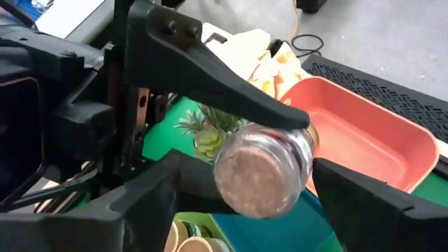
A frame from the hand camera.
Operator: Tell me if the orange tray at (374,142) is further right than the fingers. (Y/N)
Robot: Y
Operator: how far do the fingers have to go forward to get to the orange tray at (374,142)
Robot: About 0.219 m.
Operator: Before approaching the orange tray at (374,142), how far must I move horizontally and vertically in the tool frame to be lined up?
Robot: Right by 0.213 m and down by 0.086 m.
